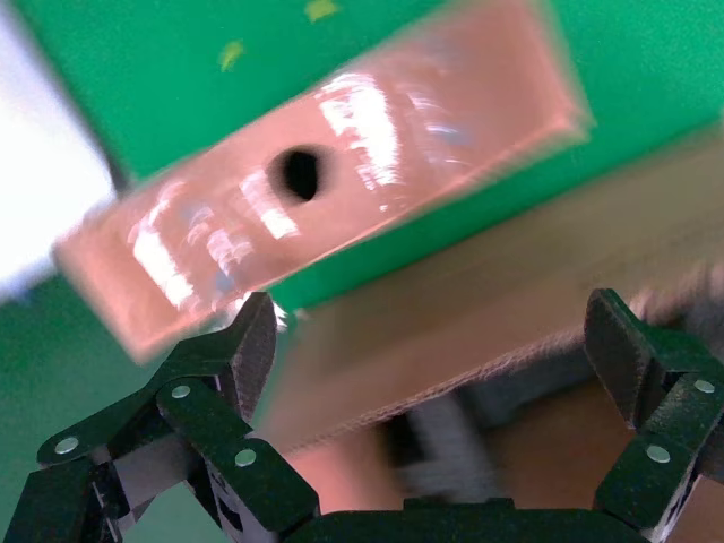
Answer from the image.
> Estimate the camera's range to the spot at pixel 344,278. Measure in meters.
0.433 meters.
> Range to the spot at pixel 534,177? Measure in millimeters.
375 millimeters.
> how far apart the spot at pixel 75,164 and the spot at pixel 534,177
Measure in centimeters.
38.5 centimeters.
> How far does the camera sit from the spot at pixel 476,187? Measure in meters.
0.385 meters.
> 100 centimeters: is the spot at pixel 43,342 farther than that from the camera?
No.
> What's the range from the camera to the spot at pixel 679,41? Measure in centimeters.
32.5 centimeters.
